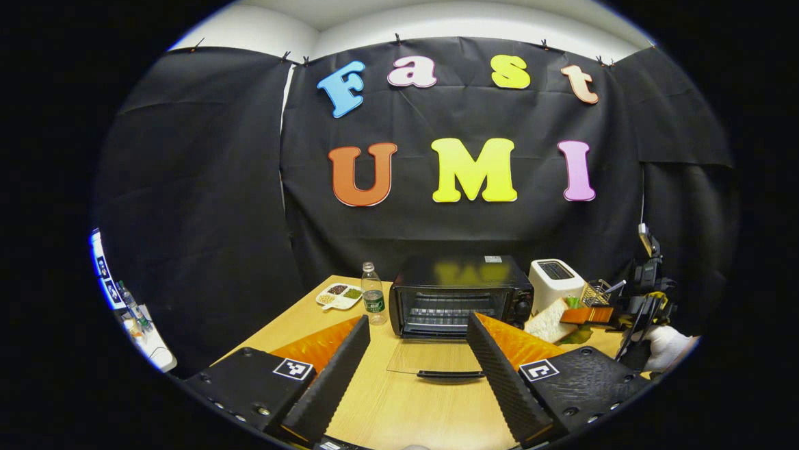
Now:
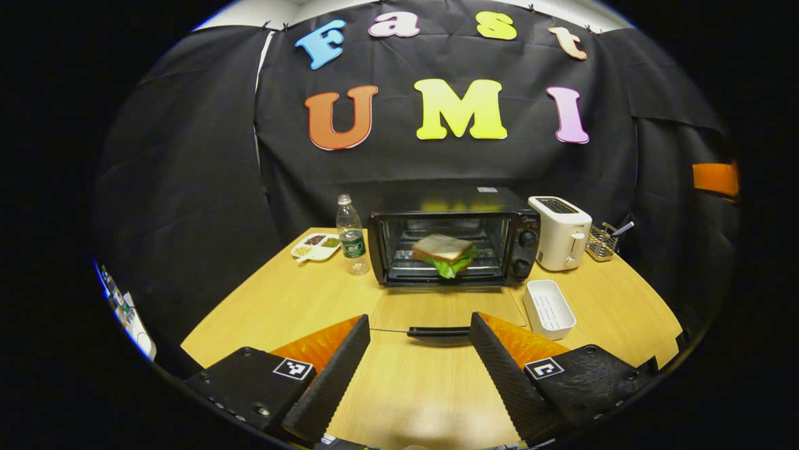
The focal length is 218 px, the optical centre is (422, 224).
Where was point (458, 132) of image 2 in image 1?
[471, 195]
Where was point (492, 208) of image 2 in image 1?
[494, 280]
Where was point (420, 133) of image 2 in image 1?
[436, 196]
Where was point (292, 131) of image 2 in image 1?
[316, 182]
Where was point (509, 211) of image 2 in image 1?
[508, 286]
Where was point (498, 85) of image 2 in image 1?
[510, 144]
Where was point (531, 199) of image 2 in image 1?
[533, 264]
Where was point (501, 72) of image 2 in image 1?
[514, 128]
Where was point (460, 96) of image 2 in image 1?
[474, 158]
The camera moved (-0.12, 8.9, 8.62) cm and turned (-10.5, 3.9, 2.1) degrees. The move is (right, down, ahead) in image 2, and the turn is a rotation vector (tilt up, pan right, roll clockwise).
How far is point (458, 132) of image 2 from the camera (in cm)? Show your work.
Match in image 1: (471, 195)
Lens distortion: too large to triangulate
Depth ≈ 73.3 cm
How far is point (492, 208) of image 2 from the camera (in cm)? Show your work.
Match in image 1: (494, 280)
Lens distortion: too large to triangulate
Depth ≈ 39.3 cm
